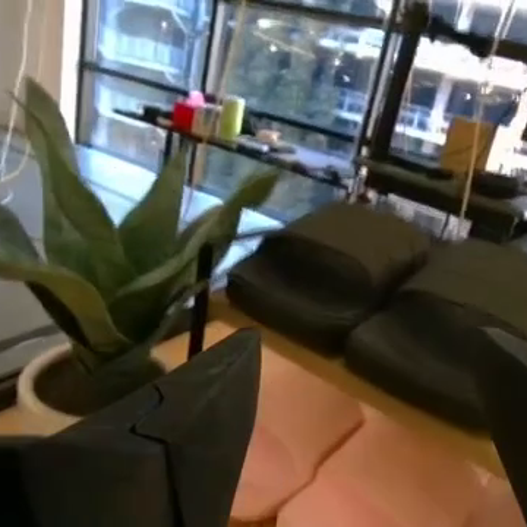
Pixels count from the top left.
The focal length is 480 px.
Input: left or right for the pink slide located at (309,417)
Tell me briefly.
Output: The pink slide located at (309,417)? left.
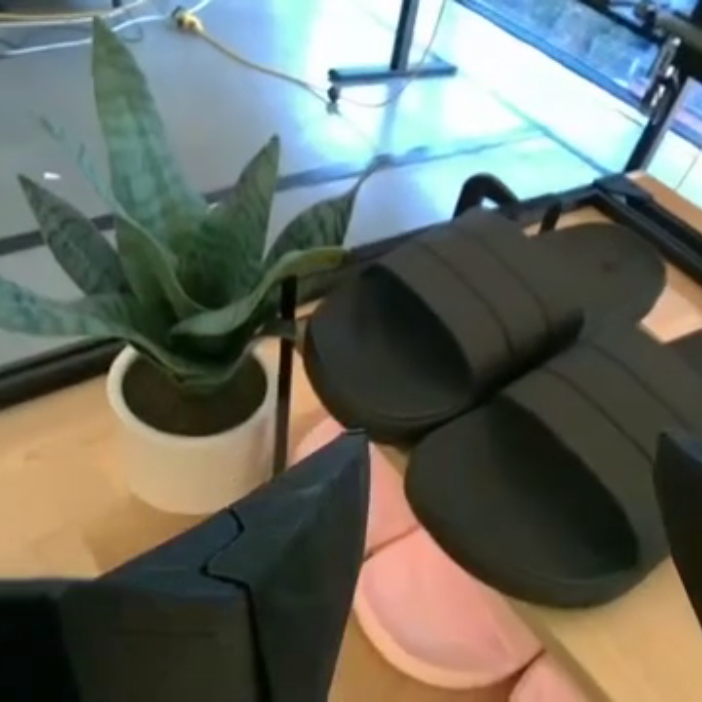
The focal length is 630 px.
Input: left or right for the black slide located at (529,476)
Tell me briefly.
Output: The black slide located at (529,476)? right.
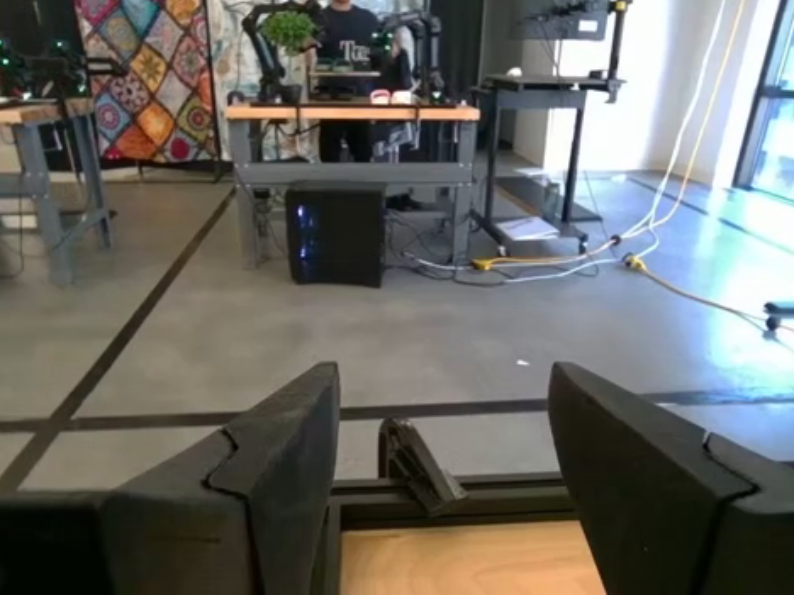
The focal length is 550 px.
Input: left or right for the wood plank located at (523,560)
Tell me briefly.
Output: The wood plank located at (523,560)? right.
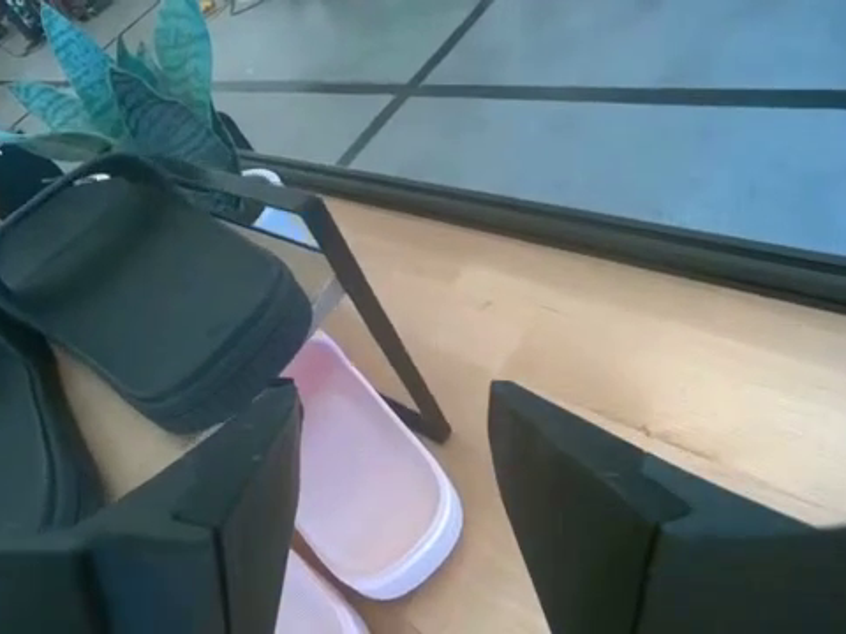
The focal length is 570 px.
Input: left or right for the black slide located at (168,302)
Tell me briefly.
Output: The black slide located at (168,302)? left.
